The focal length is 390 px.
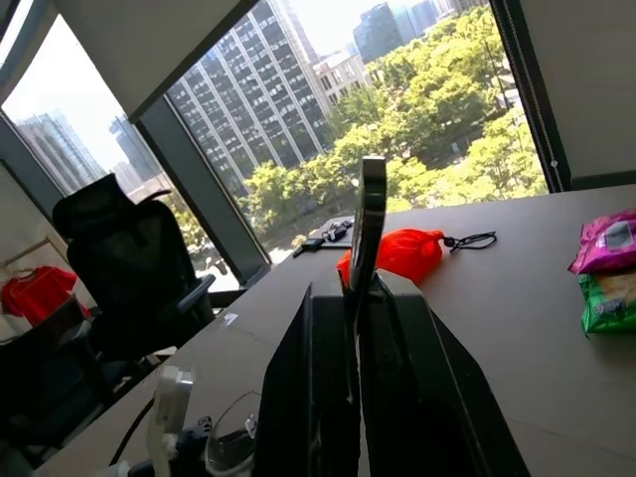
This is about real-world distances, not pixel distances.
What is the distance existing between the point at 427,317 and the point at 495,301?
1.365 feet

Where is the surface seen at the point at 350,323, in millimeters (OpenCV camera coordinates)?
(6, 13, 73)

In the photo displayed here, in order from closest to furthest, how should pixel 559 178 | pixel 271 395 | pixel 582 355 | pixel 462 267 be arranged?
pixel 271 395
pixel 582 355
pixel 462 267
pixel 559 178

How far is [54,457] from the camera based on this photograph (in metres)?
0.667

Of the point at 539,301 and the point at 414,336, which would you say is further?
the point at 539,301

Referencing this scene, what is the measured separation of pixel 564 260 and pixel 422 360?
45.9 cm

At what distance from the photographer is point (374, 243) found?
7.1 cm

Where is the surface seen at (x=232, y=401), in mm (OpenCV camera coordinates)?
(-111, 199, 526)

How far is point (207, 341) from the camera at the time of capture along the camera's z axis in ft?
2.502

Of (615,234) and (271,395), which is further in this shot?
(615,234)

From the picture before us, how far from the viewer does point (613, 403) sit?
0.295 metres

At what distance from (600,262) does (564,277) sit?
0.177 feet

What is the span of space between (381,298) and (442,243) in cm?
55.0

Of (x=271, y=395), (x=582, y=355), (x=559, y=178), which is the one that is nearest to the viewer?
(x=271, y=395)

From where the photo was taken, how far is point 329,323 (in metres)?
0.071

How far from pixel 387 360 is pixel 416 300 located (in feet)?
0.047

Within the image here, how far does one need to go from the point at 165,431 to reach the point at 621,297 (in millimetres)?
393

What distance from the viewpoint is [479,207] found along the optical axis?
64.7 cm

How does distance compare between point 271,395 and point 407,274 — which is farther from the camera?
point 407,274

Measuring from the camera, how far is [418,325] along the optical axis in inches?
2.78

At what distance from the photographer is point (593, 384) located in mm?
314

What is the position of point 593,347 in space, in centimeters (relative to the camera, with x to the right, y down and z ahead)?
(23.8, 8.1, 34.0)

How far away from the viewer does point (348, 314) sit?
0.249ft
